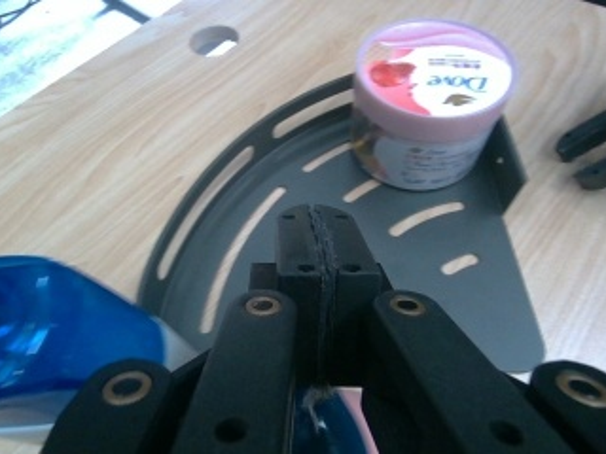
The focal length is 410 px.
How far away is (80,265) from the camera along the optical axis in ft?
0.883

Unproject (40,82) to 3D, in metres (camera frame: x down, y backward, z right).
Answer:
(-0.488, -1.313, -0.883)

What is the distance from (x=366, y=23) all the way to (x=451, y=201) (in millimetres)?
220

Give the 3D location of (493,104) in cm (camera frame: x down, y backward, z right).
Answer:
(-7.0, -24.1, 10.8)

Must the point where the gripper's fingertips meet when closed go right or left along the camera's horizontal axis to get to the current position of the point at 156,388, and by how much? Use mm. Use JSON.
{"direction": "left", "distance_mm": 22}

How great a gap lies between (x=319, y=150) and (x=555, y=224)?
0.551 ft

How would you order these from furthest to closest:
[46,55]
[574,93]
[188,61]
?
[46,55] > [188,61] > [574,93]

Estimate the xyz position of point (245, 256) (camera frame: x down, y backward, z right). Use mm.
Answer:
(19, -271, -39)

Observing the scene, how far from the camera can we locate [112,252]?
0.274 meters

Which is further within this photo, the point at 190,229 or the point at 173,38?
the point at 173,38

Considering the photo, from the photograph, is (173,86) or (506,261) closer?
(506,261)

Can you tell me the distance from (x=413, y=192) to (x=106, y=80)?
0.297 meters

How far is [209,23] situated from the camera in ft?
1.372

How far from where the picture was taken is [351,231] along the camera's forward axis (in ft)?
0.344

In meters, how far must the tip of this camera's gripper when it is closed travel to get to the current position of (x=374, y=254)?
0.163

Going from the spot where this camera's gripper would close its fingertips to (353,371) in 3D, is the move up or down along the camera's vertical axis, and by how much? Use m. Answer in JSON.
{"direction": "down", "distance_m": 0.023}

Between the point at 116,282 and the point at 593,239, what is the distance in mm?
309

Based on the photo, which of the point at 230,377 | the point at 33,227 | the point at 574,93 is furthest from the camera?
the point at 574,93

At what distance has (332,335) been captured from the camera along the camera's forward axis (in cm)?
8.6

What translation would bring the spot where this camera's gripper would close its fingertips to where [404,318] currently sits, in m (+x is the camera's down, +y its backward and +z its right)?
(0.008, 0.041, 0.016)

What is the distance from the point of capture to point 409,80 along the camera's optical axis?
25.2 centimetres

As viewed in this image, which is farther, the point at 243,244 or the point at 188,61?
the point at 188,61

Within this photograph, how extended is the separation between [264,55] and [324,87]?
0.383 feet

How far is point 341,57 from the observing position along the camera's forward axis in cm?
38.0

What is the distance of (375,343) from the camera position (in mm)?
75

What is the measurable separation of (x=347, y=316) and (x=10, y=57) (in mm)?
1806

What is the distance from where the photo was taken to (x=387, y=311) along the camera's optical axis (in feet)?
0.246
